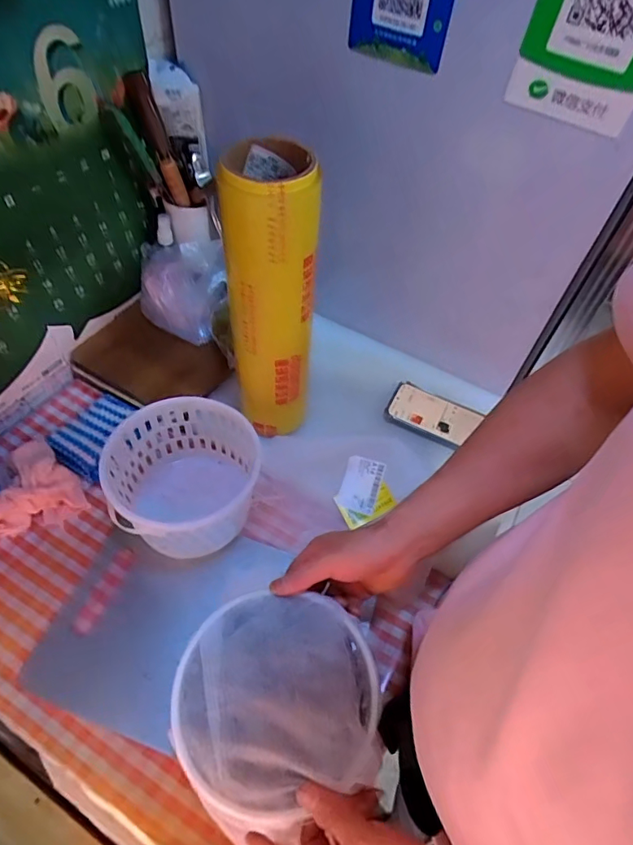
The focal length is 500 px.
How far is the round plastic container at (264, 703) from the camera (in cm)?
42.1
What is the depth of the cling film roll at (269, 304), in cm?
56.6
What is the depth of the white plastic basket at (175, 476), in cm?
61.0
